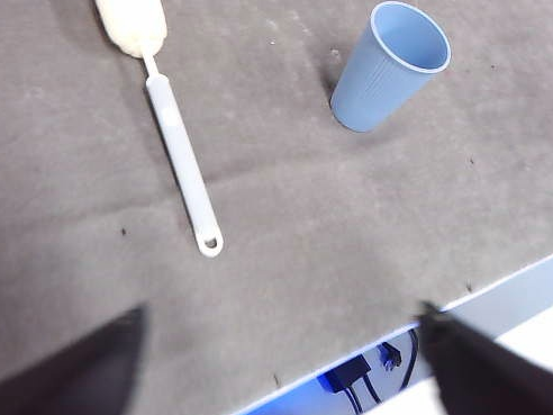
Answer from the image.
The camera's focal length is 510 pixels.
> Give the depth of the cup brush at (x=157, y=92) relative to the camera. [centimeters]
43.6 cm
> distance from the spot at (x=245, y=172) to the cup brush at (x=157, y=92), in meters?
0.100 m
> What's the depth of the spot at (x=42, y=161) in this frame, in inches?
15.4 in
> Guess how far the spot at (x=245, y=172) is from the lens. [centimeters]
45.5 cm
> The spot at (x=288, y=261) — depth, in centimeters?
42.7 cm
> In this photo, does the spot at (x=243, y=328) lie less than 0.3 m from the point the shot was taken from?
No
